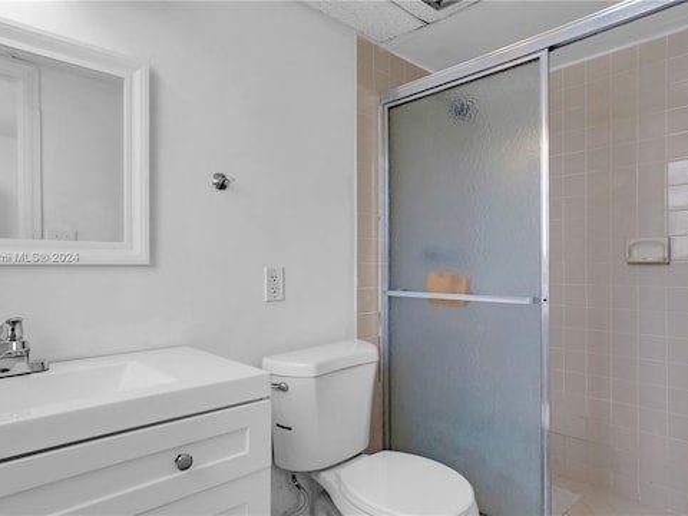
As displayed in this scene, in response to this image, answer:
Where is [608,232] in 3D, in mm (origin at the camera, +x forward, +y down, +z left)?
(2215, -124, -1308)

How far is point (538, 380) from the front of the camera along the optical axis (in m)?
1.52

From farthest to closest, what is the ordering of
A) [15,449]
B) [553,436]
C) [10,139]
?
[553,436] > [10,139] > [15,449]

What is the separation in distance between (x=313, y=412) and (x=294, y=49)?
1330 mm

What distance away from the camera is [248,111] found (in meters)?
1.60

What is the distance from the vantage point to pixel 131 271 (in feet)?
4.35

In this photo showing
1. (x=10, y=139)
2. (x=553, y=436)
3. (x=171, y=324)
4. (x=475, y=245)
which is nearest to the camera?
(x=10, y=139)

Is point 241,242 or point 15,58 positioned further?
point 241,242

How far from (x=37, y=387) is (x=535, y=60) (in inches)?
68.0

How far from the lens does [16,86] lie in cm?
116

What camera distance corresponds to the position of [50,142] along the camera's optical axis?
1.20 metres

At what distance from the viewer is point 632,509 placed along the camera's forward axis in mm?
2076

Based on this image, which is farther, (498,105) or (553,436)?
(553,436)

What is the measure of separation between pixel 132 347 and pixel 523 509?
1414 millimetres

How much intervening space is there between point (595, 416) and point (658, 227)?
0.98 meters

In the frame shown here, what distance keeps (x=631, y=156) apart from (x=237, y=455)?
85.6 inches

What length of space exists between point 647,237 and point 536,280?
38.3 inches

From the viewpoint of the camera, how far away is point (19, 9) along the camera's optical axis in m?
1.16

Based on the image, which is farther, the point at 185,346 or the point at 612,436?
the point at 612,436

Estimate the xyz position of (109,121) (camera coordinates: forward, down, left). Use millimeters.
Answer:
(1296, -386, 661)

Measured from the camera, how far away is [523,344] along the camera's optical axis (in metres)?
1.56

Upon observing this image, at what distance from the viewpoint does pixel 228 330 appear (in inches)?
60.4

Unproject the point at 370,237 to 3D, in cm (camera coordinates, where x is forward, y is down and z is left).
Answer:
(203, -9, -12)
